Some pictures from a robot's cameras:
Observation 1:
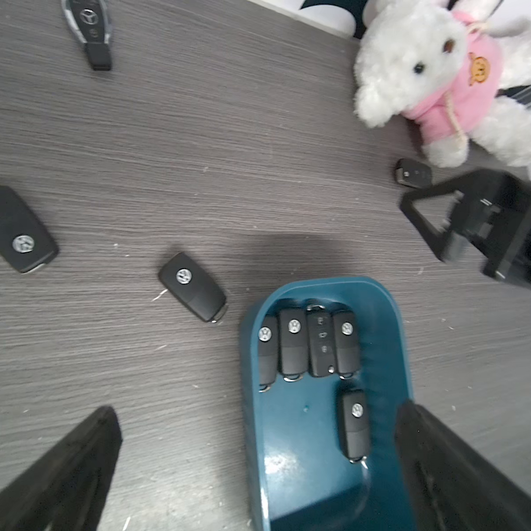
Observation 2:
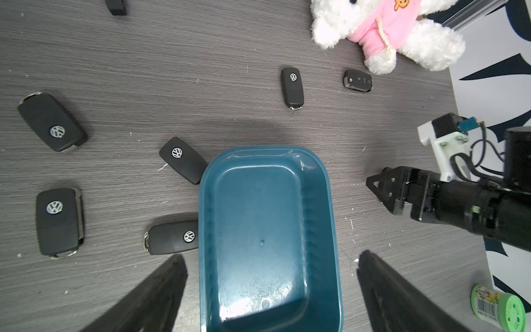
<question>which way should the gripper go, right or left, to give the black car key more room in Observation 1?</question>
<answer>right</answer>
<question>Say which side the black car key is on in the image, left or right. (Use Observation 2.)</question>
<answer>left</answer>
